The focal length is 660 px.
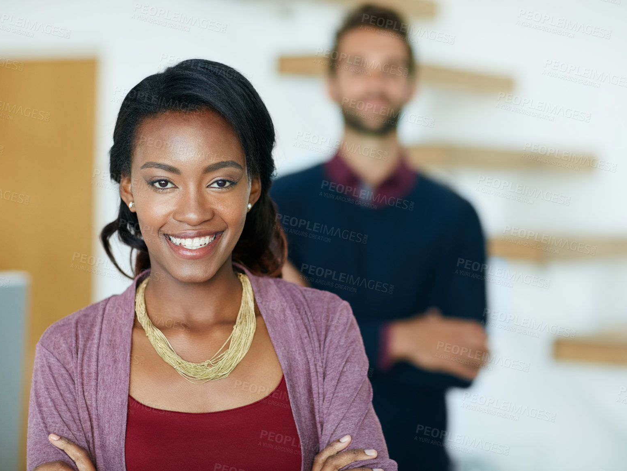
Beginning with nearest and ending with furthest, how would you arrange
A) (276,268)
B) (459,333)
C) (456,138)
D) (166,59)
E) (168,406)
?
(168,406)
(276,268)
(459,333)
(456,138)
(166,59)

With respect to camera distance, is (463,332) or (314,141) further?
(314,141)

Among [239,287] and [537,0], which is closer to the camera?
[239,287]

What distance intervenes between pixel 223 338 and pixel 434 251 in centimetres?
109

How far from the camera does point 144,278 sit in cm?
151

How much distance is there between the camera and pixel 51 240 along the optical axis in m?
3.95

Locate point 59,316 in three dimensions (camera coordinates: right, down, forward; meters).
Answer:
(-1.50, 0.48, 3.93)

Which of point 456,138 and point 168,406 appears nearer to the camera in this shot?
point 168,406

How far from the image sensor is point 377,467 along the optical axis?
131 cm

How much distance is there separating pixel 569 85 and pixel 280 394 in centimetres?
195

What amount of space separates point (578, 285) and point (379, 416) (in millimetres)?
1033

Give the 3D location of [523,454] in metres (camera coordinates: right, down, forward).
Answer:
(0.88, 0.91, 2.76)

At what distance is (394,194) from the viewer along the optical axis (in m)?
2.37

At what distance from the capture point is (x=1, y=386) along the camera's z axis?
2.52 meters

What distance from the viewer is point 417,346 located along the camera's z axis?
7.80 ft

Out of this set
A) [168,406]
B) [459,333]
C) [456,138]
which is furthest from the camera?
[456,138]

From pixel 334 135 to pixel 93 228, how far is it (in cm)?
163

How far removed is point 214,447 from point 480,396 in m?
1.69

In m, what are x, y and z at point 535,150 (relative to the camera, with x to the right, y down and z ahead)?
(0.91, -0.35, 2.71)

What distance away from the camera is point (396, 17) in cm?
246

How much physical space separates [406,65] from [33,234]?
2.65 meters

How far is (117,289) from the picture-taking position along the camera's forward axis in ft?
12.1

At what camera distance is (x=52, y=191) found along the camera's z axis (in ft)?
12.8
